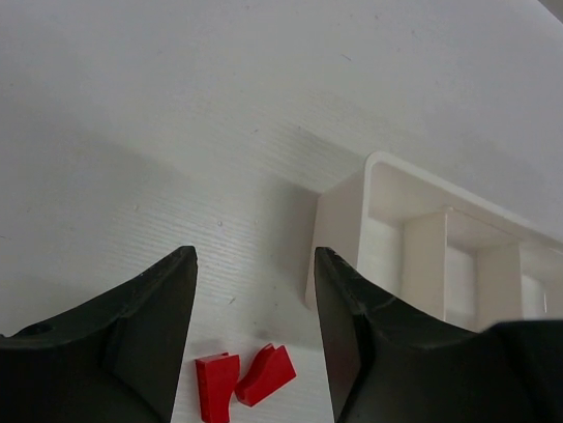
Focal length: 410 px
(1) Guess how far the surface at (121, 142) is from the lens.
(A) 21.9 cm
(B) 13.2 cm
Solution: (A)
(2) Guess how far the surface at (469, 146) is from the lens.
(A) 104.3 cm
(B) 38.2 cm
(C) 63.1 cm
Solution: (B)
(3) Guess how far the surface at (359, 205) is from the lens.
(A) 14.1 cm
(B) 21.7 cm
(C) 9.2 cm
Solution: (B)
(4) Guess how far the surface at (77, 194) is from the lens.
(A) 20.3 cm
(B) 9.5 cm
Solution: (A)
